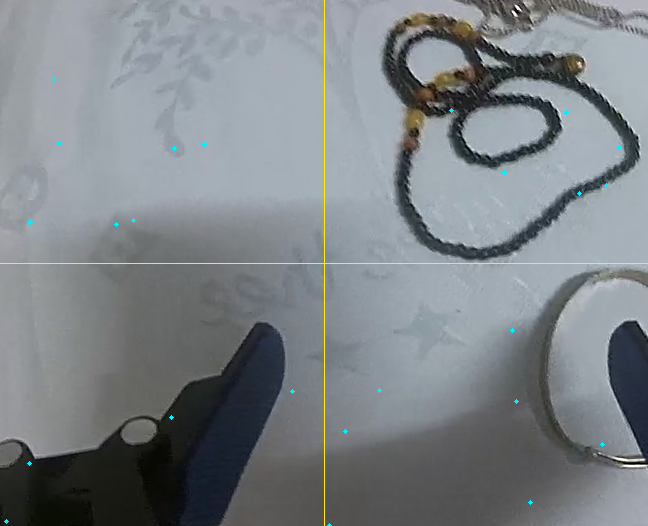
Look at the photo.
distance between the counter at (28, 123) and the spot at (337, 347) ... 18.4 cm
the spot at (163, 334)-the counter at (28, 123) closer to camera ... the spot at (163, 334)
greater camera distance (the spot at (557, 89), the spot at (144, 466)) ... the spot at (557, 89)
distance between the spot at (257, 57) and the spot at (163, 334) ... 11.6 cm
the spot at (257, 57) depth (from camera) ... 19.9 cm
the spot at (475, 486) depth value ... 12.7 cm
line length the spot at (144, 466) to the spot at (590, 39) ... 21.7 cm
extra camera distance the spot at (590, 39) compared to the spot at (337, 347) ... 3.0 cm
